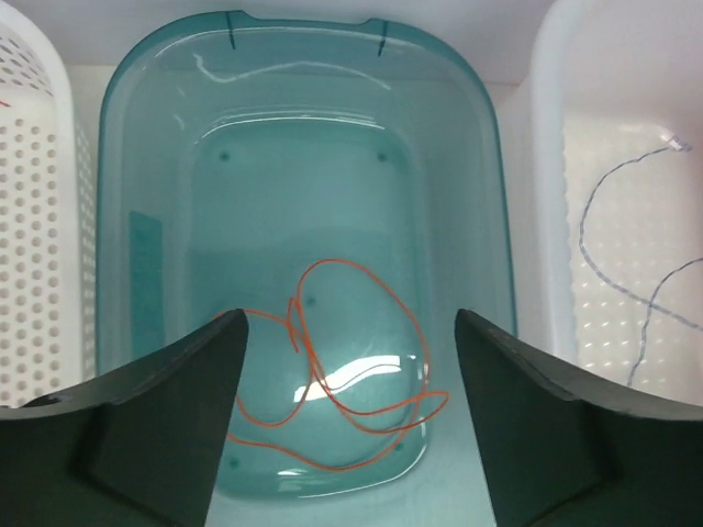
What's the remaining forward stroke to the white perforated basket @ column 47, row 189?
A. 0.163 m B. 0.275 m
A
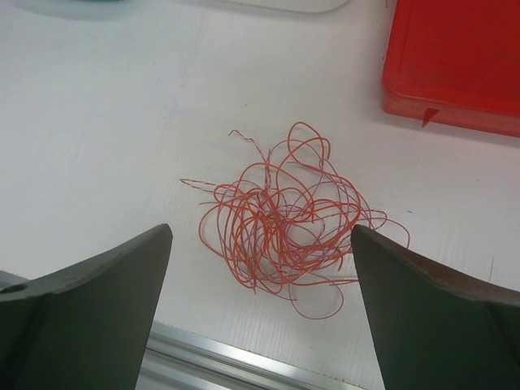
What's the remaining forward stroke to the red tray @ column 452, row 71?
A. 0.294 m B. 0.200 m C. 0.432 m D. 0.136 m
B
